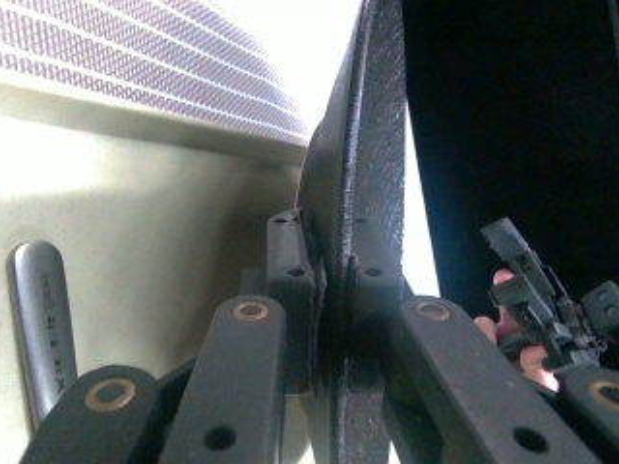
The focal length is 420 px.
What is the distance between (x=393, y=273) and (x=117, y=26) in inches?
4.97

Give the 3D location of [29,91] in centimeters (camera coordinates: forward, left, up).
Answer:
(9.7, 6.8, 3.4)

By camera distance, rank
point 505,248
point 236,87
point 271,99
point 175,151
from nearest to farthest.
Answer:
point 175,151
point 236,87
point 271,99
point 505,248

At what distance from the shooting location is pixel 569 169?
105.9 cm

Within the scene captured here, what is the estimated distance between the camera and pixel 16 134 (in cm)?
10.0

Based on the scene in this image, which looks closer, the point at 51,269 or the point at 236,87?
the point at 51,269

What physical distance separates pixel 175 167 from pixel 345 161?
83 mm

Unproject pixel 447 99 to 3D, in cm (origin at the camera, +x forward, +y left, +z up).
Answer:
(118.0, -37.5, 36.3)

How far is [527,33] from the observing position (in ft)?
3.572

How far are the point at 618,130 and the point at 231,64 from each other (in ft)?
3.645

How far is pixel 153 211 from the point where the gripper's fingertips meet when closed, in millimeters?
61

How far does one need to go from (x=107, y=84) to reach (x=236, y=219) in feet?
0.243

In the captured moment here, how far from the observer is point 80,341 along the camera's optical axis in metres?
0.109

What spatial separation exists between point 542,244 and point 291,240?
1.149 m

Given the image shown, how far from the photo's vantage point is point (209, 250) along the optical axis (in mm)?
163

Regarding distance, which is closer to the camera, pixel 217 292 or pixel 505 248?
pixel 217 292

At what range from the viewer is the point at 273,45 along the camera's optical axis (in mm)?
241

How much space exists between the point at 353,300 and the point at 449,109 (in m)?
1.210

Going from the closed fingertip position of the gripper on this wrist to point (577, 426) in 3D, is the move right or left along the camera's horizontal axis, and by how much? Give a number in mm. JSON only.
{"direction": "right", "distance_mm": 34}

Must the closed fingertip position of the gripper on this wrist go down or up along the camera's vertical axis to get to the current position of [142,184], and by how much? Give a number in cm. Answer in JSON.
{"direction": "up", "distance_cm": 2.3}

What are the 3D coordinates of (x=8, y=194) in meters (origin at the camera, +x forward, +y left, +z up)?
(0.097, 0.074, 0.009)

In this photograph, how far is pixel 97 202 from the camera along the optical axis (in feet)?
0.392

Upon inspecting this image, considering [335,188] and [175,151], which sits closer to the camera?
[335,188]

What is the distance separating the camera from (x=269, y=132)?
0.734 ft

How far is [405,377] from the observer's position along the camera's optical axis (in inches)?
2.84

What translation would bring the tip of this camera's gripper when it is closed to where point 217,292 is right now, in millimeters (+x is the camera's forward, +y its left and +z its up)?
(50, 37, -16)

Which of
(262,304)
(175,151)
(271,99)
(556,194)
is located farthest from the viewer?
(556,194)
